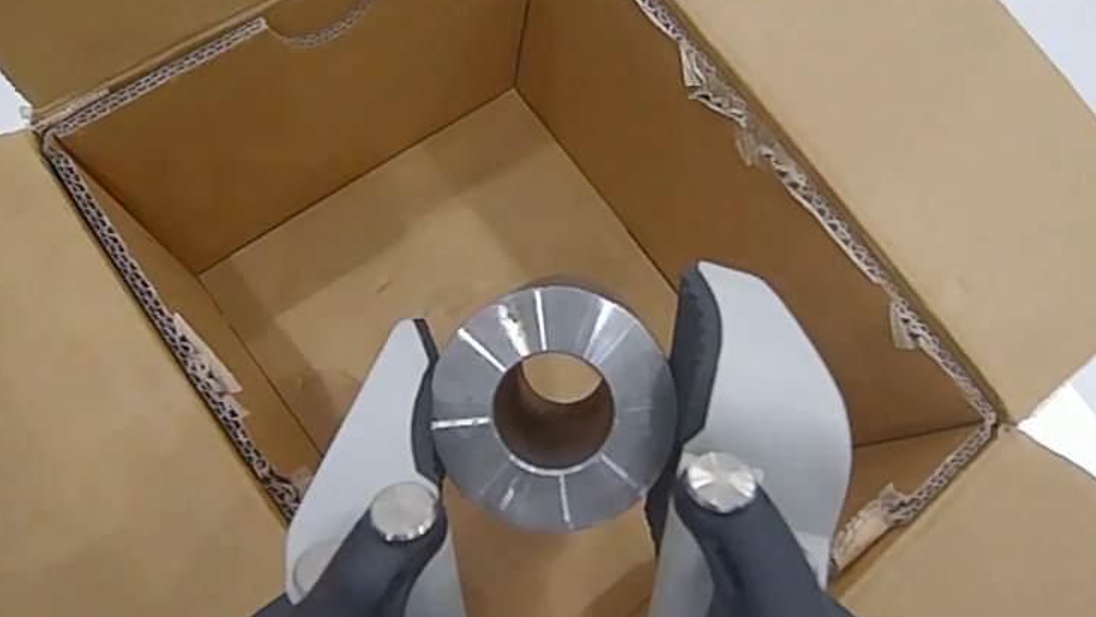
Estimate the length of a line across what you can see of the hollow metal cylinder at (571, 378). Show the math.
Real size ≈ 3.7 cm
Edges: (488, 513), (618, 305)
Apparent size = √((618 - 488)² + (513 - 305)²) = 245 px
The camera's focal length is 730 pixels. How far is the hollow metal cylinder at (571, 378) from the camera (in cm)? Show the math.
Distance from the camera = focal length · real size / apparent size = 730 · 3.7 / 245 = 11.0 cm
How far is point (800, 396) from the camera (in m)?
0.095
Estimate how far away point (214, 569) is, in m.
0.214
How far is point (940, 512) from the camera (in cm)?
26.4
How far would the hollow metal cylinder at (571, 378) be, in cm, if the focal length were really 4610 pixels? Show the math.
Distance from the camera = focal length · real size / apparent size = 4610 · 3.7 / 245 = 69.6 cm
